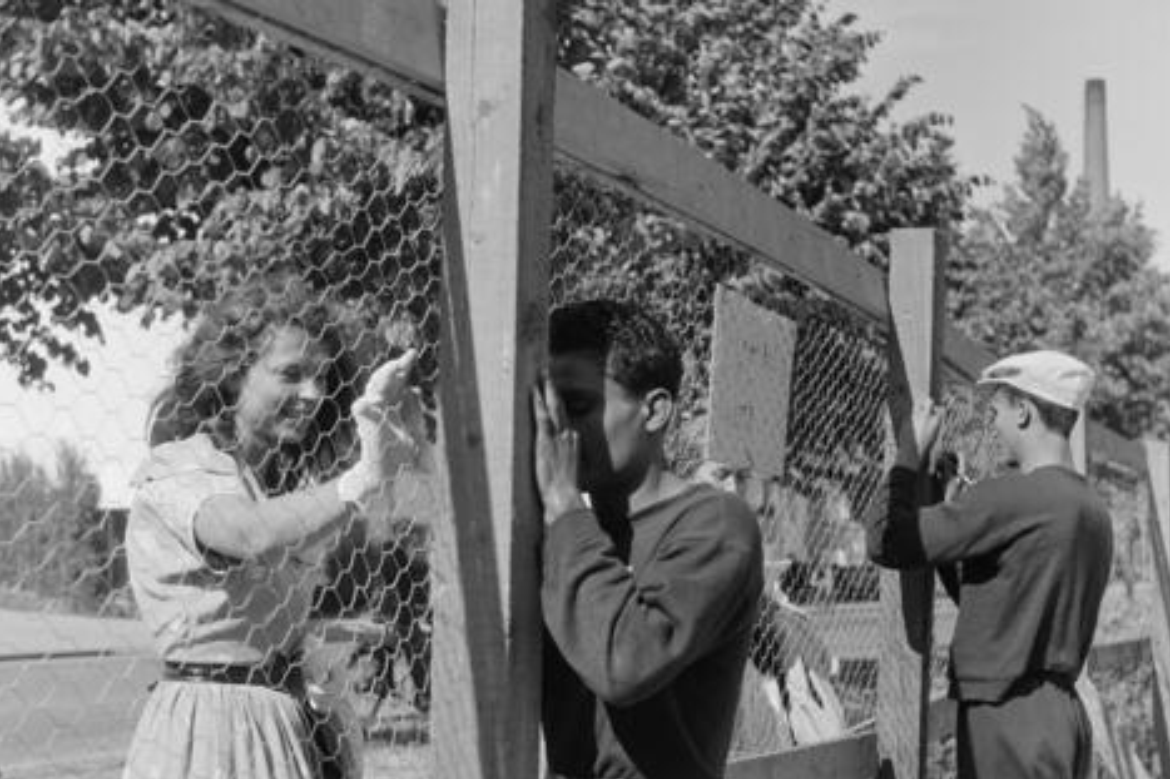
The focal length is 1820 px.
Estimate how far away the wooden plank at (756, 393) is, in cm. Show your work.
Endpoints: (749, 298), (734, 468)
True span: about 35.0 cm
Span in the image = sqrt((749 - 734)^2 + (468 - 298)^2) = 171 px
Depth = focal length * true span / span in the image = 1820 * 35.0 / 171 = 372.5 cm
